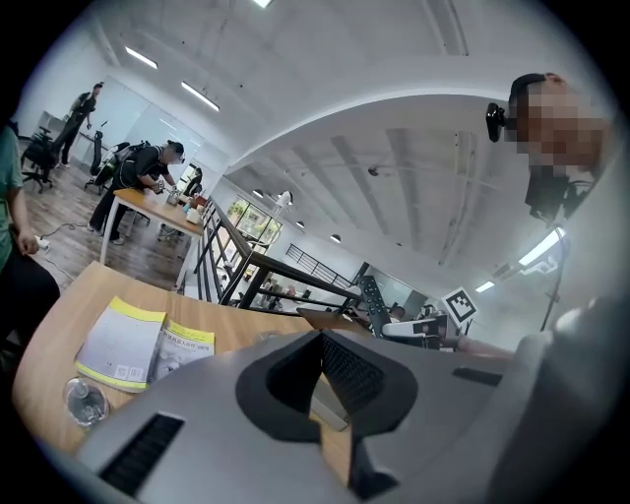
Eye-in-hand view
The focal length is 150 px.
Operator: From the camera, how far is the surface at [434, 174]? Roughly is fine. Write numbers in words.
Robot: Two hundred eight centimetres.
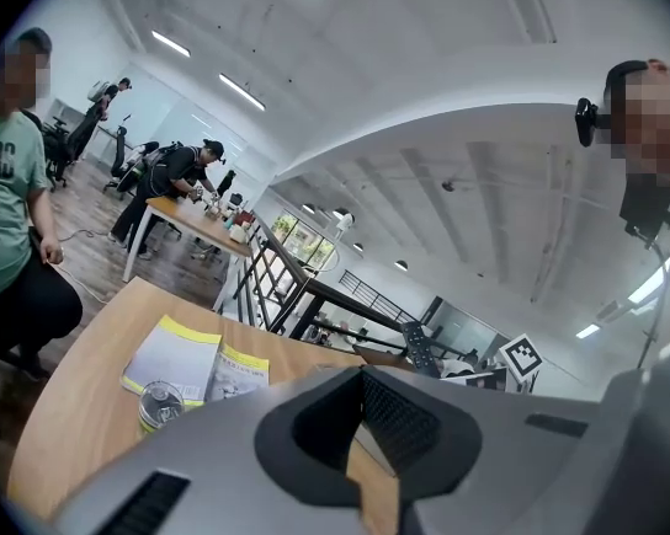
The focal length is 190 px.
Operator: From the camera, how far is the surface at [251, 376]? Roughly is fine. Write numbers in words.
Robot: Forty-nine centimetres.
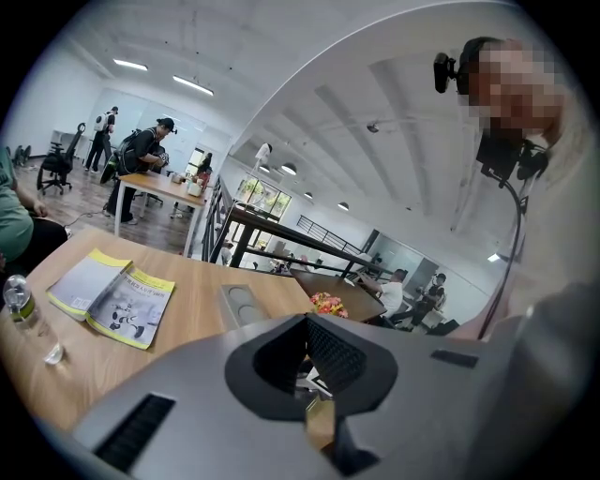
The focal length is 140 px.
Operator: From the camera, how far is the surface at [339, 293]? Roughly is fine. Write numbers in words.
Robot: One hundred fourteen centimetres.
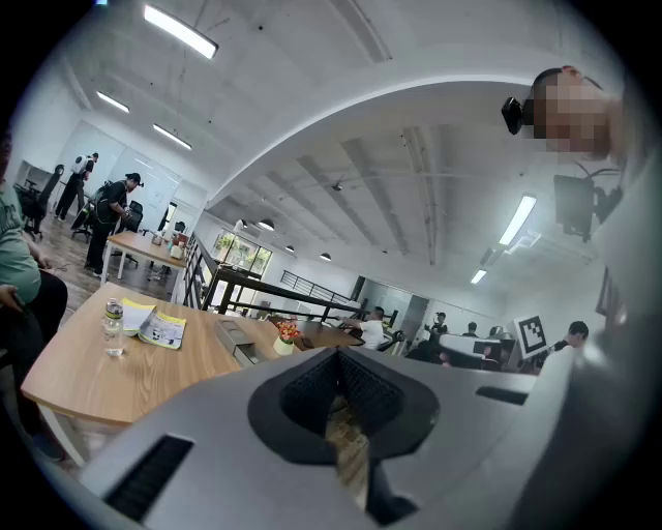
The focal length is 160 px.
Operator: From the camera, how far is the surface at [296, 178]? Roughly is fine. Write numbers in words.
Robot: Three hundred eighty centimetres.
